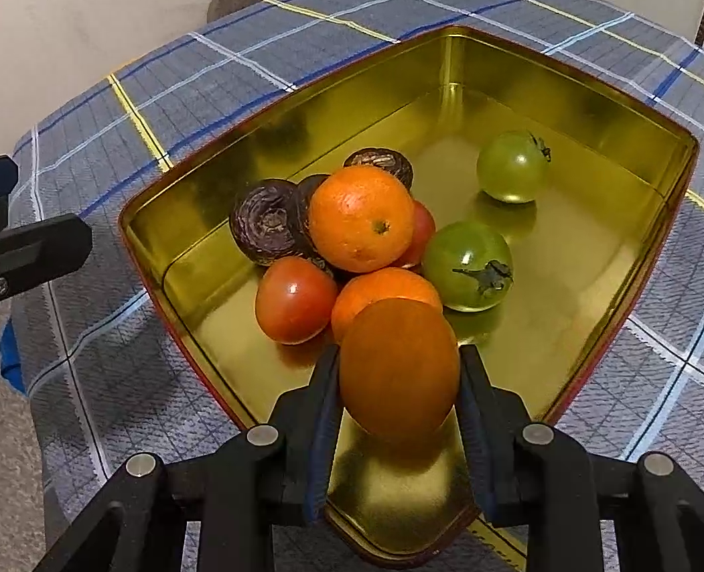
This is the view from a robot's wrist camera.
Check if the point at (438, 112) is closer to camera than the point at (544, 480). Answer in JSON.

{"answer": false}

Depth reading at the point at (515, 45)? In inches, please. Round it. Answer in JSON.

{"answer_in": 8}

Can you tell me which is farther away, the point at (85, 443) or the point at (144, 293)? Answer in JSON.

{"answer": "point at (144, 293)"}

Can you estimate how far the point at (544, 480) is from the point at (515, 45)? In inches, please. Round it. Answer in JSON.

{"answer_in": 9}

